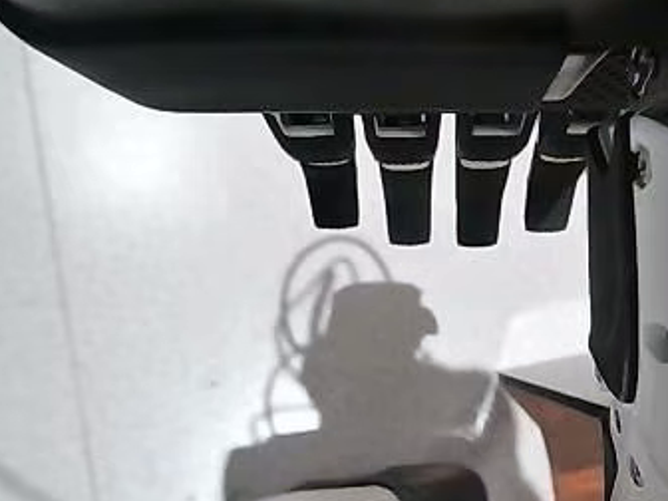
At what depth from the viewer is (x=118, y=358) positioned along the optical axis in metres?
0.607

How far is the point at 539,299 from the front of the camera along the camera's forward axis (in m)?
0.606

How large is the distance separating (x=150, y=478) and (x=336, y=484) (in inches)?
6.19

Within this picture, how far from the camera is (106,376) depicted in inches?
23.79

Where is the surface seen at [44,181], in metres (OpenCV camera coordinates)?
(-0.256, -0.060, 0.650)

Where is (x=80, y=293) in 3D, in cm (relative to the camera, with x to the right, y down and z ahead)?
(-21.9, 4.0, 62.3)

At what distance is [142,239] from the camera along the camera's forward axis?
634 millimetres

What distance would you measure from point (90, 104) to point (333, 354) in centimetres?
32.9

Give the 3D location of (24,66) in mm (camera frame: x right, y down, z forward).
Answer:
(-282, -170, 680)

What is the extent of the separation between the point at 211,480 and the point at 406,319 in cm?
21.9

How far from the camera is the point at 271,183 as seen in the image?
64.6cm

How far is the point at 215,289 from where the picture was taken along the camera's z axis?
61.9 cm

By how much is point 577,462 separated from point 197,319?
369 millimetres

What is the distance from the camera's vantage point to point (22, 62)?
68.1cm

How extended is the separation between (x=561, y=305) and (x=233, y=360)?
12.25 inches

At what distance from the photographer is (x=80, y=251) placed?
63.3cm

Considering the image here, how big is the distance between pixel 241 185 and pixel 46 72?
0.687 feet

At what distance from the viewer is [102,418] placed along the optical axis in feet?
1.955
